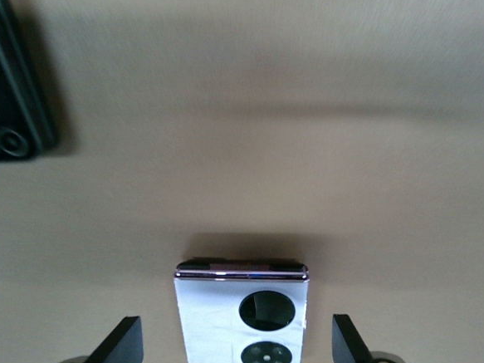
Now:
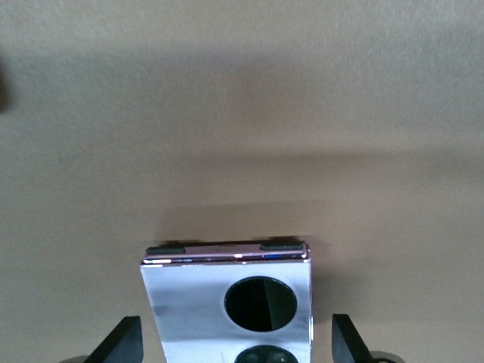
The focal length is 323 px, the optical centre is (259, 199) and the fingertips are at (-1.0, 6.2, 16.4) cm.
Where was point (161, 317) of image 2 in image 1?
[186, 317]
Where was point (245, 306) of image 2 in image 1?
[255, 312]
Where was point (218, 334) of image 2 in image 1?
[231, 331]
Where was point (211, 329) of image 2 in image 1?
[225, 327]
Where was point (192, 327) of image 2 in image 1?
[210, 325]
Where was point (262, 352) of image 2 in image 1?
[264, 346]
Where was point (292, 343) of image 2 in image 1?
[288, 340]
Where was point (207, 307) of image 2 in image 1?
[224, 311]
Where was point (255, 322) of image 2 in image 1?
[261, 324]
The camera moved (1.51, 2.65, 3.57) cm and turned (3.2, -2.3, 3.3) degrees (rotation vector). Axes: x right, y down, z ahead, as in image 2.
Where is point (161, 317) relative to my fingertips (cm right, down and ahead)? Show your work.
Same point in image 1: (186, 317)
Lens distortion: small
With the camera's turn undone = (186, 317) rotated by (-3.2, 2.3, -3.3) degrees = (206, 341)
Shift in x = 206 - 161 = 45 px
Pixels from centre = 206 - 259 = -53 px
Depth = (focal length × move right - pixels from centre × move ahead) / shift = (323 × 1.51 - (-53) × 3.57) / 45 = (487.73 - (-189.21)) / 45 = 676.94 / 45 = 15.0 cm
Right of the camera = (x - centre x) × depth / focal length = (161 - 259) × 15.0 / 323 = -4.6 cm
Down from the camera = (y - centre y) × depth / focal length = (317 - 199) × 15.0 / 323 = 5.5 cm
From the fingertips = (right, down, depth) - fingertips = (-4.6, 5.5, 15.0) - (-1.0, 6.2, 16.4) = (-3.6, -0.7, -1.4) cm
Between the fingers? maybe
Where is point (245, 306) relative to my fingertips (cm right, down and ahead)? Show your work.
Same point in image 1: (255, 312)
Lens distortion: small
With the camera's turn undone = (255, 312) rotated by (-3.2, 2.3, -3.3) degrees = (275, 332)
Shift in x = 275 - 245 = 30 px
Pixels from centre = 275 - 259 = 16 px
Depth = (focal length × move right - pixels from centre × move ahead) / shift = (323 × 1.51 - 16 × 3.57) / 30 = (487.73 - 57.12) / 30 = 430.61 / 30 = 14.4 cm
Right of the camera = (x - centre x) × depth / focal length = (245 - 259) × 14.4 / 323 = -0.6 cm
Down from the camera = (y - centre y) × depth / focal length = (306 - 199) × 14.4 / 323 = 4.8 cm
From the fingertips = (right, down, depth) - fingertips = (-0.6, 4.8, 14.4) - (-1.0, 6.2, 16.4) = (0.4, -1.4, -2.0) cm
Between the fingers? maybe
